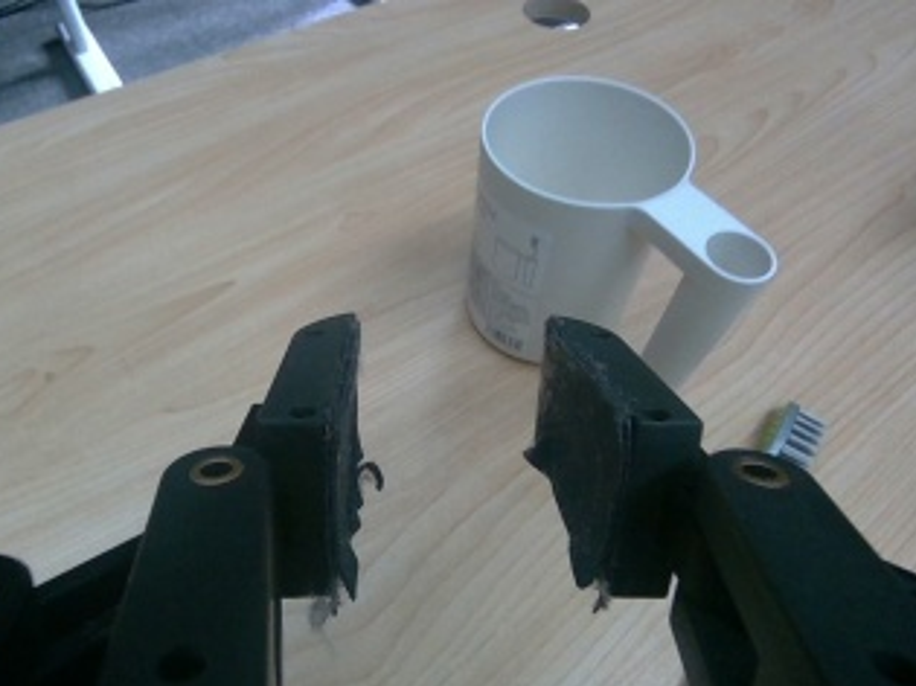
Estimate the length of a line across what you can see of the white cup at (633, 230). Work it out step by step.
Actual size ≈ 9.8 cm
Edges: (478, 204), (773, 255)
Apparent size = √((773 − 478)² + (255 − 204)²) = 299 px
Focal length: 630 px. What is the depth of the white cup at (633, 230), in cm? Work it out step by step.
Distance from the camera = focal length × actual size ÷ apparent size = 630 × 9.8 ÷ 299 = 20.6 cm
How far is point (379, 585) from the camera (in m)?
0.228
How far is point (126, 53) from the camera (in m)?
1.480
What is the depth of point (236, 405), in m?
0.272
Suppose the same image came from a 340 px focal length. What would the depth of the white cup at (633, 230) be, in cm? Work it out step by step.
Distance from the camera = focal length × actual size ÷ apparent size = 340 × 9.8 ÷ 299 = 11.1 cm
